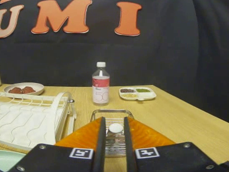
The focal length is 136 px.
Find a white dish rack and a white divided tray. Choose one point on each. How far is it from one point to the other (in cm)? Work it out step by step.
White dish rack: pixel (7, 118), depth ≈ 29.4 cm
White divided tray: pixel (137, 93), depth ≈ 58.0 cm
Difference across the image ≈ 42.6 cm
Depth difference = 58.0 − 29.4 = 28.6 cm
Distance = √(difference across the image² + depth difference²) = √(42.6² + 28.6²) = 51.3 cm
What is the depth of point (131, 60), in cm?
77.0
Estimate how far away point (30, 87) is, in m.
0.586
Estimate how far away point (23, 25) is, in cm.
63.7
